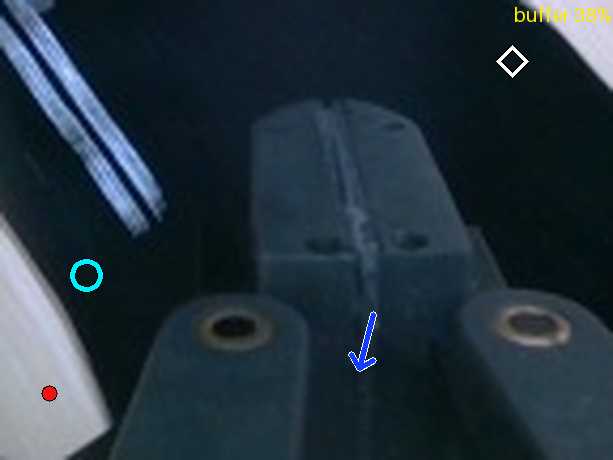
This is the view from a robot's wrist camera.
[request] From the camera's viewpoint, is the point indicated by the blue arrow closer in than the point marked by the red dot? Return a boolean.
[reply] true
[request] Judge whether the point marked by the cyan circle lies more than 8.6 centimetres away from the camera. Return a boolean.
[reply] true
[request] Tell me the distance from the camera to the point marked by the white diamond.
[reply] 14.6 centimetres
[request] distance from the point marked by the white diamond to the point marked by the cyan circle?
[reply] 7.3 centimetres
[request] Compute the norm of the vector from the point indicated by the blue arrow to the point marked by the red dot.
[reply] 7.3 centimetres
